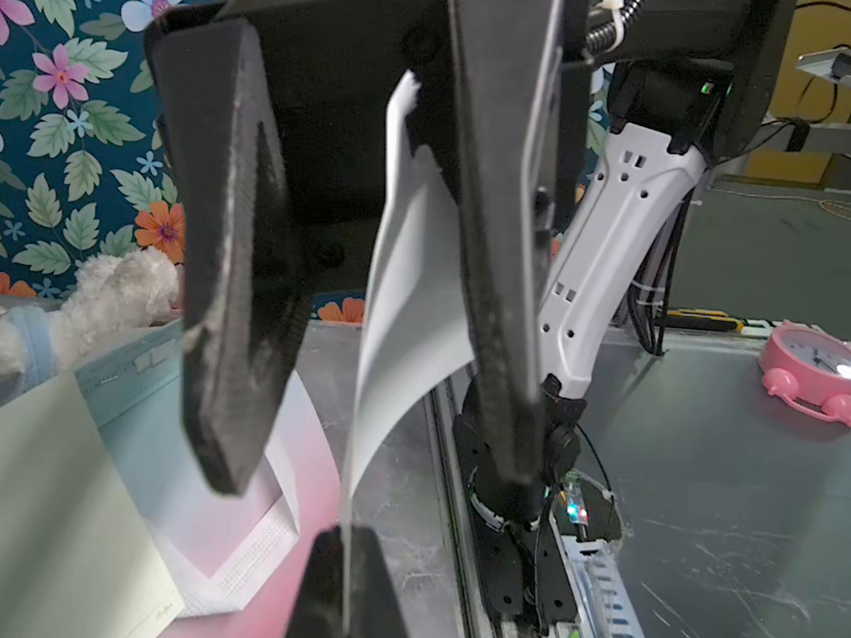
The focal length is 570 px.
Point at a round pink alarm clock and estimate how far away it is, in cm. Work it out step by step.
Pixel: (818, 373)
Edge pixels: (799, 412), (829, 336)
Span in pixels = sqrt((829 - 799)**2 + (412 - 336)**2) = 82 px
Real span ~ 10.6 cm
Distance from the camera = focal length * real span / span in pixels = 570 * 10.6 / 82 = 73.7 cm
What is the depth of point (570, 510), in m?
0.531
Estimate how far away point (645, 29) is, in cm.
32.6
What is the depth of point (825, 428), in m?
0.667
